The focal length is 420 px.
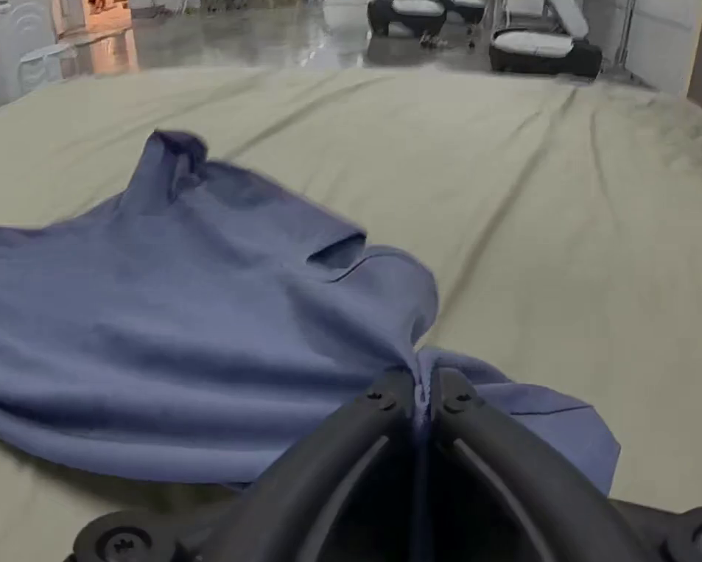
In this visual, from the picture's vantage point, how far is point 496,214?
0.440 metres

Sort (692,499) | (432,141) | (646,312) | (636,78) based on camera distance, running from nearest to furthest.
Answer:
(692,499) < (646,312) < (432,141) < (636,78)

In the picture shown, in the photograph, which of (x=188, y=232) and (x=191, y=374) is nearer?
(x=191, y=374)

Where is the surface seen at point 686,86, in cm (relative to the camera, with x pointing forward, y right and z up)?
(82.0, 93.5, 51.0)

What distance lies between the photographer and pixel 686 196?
1.479 ft

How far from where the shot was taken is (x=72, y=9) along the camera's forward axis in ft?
18.264

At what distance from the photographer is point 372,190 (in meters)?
0.487

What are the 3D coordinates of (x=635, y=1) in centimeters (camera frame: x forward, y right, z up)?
(218.7, 215.9, 209.0)

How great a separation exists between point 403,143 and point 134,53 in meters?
4.382

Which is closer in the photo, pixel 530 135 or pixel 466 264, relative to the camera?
pixel 466 264

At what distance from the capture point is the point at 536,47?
2.019 metres

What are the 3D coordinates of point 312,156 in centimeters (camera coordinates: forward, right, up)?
(56.2, -5.6, 16.9)

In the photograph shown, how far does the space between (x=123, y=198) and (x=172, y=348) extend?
26.7cm

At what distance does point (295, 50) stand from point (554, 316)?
3.527 m

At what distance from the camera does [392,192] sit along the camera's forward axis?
48.3 centimetres

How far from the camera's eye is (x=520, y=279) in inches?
14.29

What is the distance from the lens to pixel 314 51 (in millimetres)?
3141

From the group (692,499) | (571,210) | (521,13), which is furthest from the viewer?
(521,13)

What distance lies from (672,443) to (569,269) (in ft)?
0.637

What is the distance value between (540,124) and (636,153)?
0.180 meters

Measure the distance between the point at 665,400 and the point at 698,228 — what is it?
28.7cm

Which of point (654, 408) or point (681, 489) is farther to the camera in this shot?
point (654, 408)

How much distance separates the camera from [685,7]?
5.349 feet
